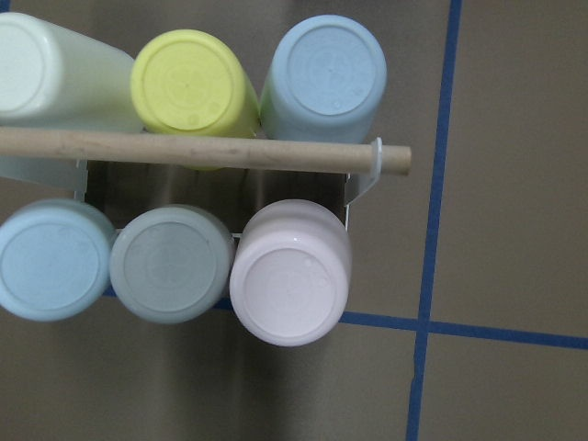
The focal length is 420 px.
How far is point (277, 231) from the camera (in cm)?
20.5
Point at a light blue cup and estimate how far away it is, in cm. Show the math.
Pixel: (325, 82)
Endpoints: (268, 75), (386, 81)
Apparent size = sqrt((386 - 268)^2 + (81 - 75)^2) = 118 px
Real size: about 5.9 cm
Distance from the camera = focal length * real size / apparent size = 420 * 5.9 / 118 = 21.0 cm
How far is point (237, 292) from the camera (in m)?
0.201
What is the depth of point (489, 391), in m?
0.354
